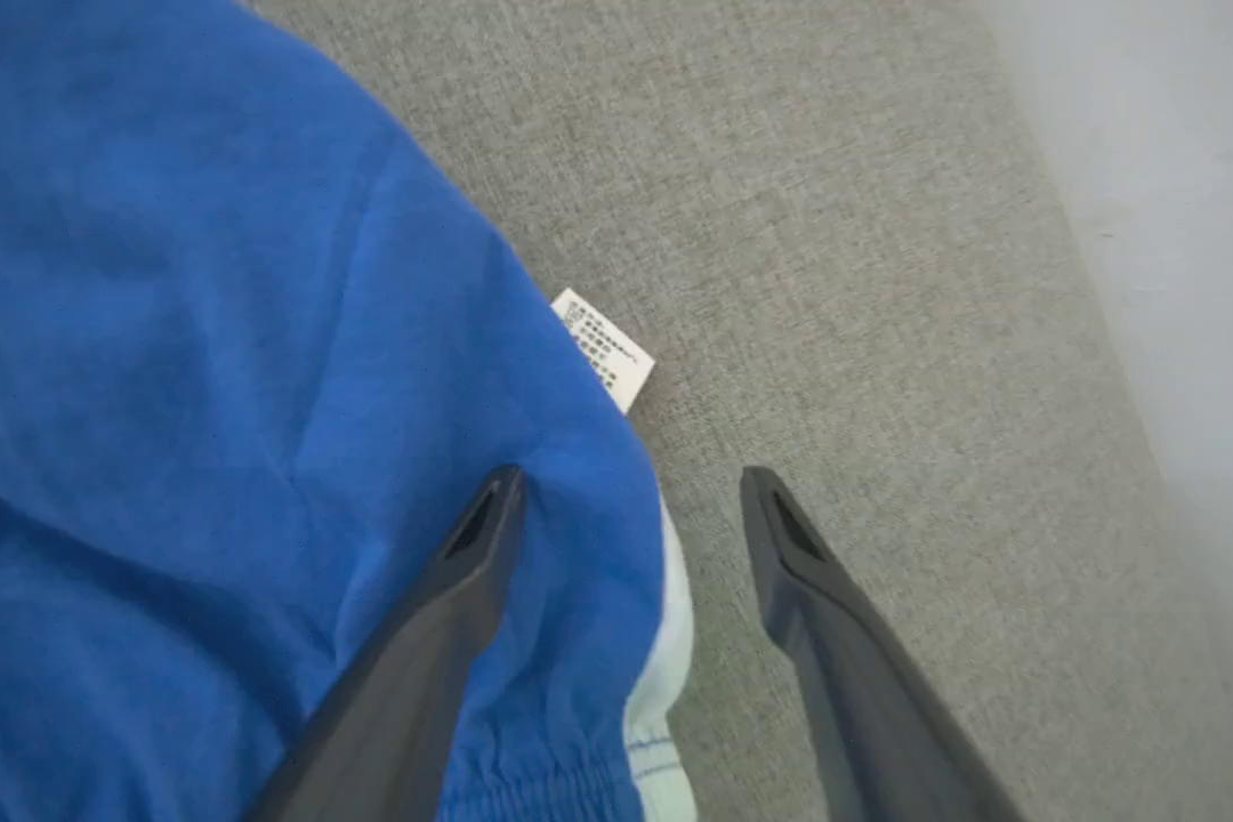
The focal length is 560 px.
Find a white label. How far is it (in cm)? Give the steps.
Position in the image: (604, 349)
Edges: (572, 290), (641, 390)
Size in pixels = sqrt((641 - 572)^2 + (390 - 290)^2) = 121 px
Real size: about 2.8 cm
Depth = focal length * real size / size in pixels = 560 * 2.8 / 121 = 13.0 cm
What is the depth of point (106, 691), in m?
0.09
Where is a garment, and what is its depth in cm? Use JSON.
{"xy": [192, 401], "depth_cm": 9.8}
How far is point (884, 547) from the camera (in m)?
0.15
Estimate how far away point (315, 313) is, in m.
0.10
